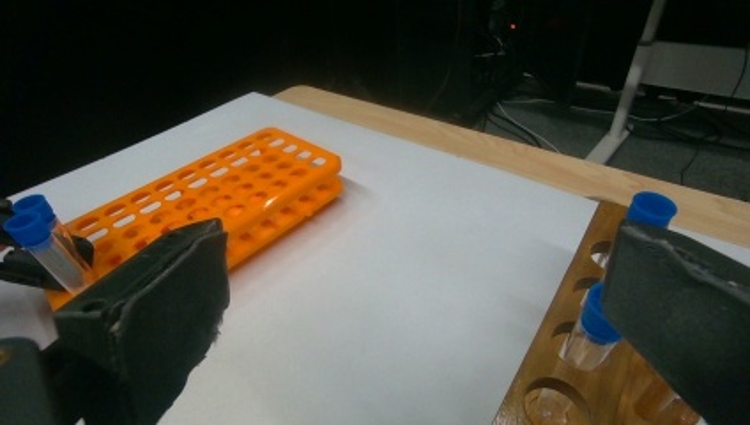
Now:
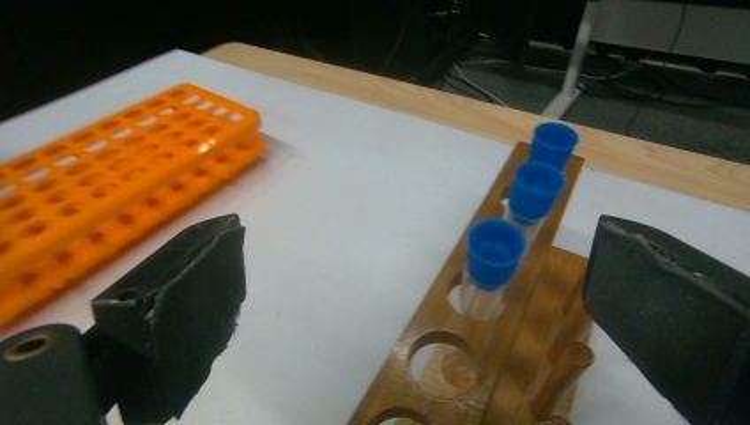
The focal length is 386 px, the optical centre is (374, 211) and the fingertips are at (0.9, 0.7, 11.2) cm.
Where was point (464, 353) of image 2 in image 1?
[570, 400]
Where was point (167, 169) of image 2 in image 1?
[260, 206]
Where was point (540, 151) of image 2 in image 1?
[639, 218]
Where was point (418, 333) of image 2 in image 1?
[530, 378]
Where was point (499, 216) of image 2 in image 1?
[592, 272]
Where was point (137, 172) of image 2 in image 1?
[234, 209]
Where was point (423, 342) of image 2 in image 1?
[532, 387]
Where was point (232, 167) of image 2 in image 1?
[314, 206]
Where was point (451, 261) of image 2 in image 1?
[552, 312]
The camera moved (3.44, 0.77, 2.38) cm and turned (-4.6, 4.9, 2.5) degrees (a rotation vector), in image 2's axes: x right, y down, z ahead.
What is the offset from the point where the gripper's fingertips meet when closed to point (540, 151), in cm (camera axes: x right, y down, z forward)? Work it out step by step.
Match in image 1: (639, 218)
Lens distortion: small
Without the rotation = (639, 218) rotated by (4.6, -4.9, -2.5) degrees = (593, 177)
Shift in x = 593 − 540 = 53 px
Pixels from centre = 593 − 374 = 219 px
Depth = (focal length × move right − pixels from centre × move ahead) / shift = (386 × 3.44 − 219 × 2.38) / 53 = (1327.84 − 521.22) / 53 = 806.62 / 53 = 15.2 cm
Right of the camera = (x − centre x) × depth / focal length = (540 − 374) × 15.2 / 386 = 6.5 cm
Down from the camera = (y − centre y) × depth / focal length = (151 − 211) × 15.2 / 386 = -2.4 cm
From the fingertips = (right, down, depth) − fingertips = (6.5, -2.4, 15.2) − (0.9, 0.7, 11.2) = (5.6, -3.1, 4.0) cm
Between the fingers? no
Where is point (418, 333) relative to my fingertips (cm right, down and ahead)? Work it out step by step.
Match in image 1: (530, 378)
Lens distortion: small
Without the rotation = (530, 378) rotated by (4.6, -4.9, -2.5) degrees = (495, 332)
Shift in x = 495 − 418 = 77 px
Pixels from centre = 495 − 374 = 121 px
Depth = (focal length × move right − pixels from centre × move ahead) / shift = (386 × 3.44 − 121 × 2.38) / 77 = (1327.84 − 287.98) / 77 = 1039.86 / 77 = 13.5 cm
Right of the camera = (x − centre x) × depth / focal length = (418 − 374) × 13.5 / 386 = 1.5 cm
Down from the camera = (y − centre y) × depth / focal length = (333 − 211) × 13.5 / 386 = 4.3 cm
From the fingertips = (right, down, depth) − fingertips = (1.5, 4.3, 13.5) − (0.9, 0.7, 11.2) = (0.6, 3.6, 2.3) cm
Between the fingers? no
